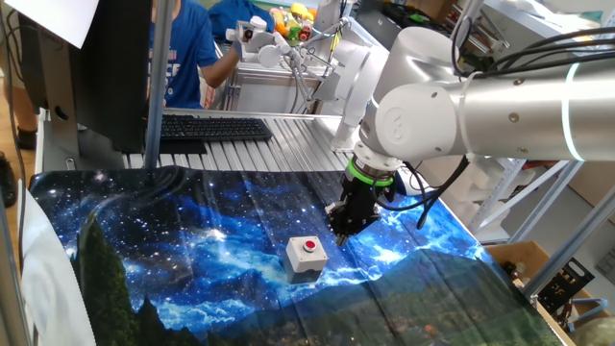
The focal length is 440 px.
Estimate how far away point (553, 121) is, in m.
0.407
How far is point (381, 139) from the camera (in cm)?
57.6
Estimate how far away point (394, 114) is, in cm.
54.6
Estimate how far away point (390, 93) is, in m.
0.552
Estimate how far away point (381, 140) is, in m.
0.576
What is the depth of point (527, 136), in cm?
43.2
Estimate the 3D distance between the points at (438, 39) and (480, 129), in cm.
20.8
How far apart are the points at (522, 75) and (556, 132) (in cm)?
7.1
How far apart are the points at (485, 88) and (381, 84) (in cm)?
24.8
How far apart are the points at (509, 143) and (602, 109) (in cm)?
9.2
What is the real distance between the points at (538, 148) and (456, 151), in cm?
9.4
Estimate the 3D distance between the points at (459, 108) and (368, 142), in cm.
26.7
